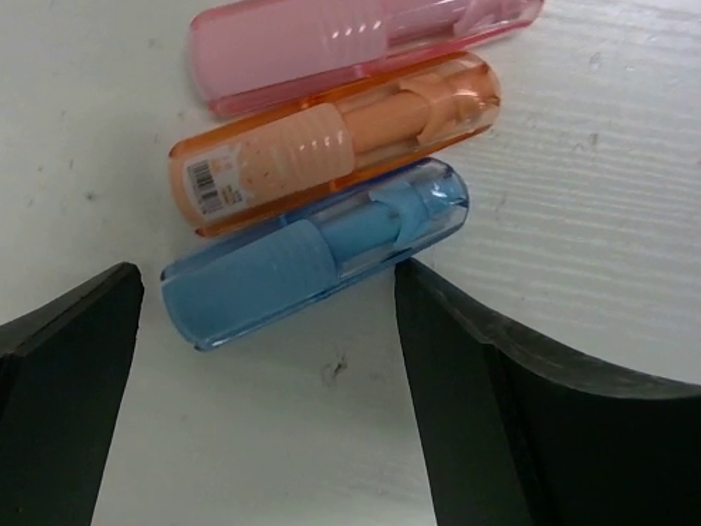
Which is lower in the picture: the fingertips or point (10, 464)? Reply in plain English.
Point (10, 464) is lower in the picture.
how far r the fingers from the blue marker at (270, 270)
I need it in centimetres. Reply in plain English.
Looks like 1.3 centimetres.
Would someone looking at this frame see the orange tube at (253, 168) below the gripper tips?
No.
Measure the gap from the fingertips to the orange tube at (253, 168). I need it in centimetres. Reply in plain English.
It measures 2.9 centimetres.
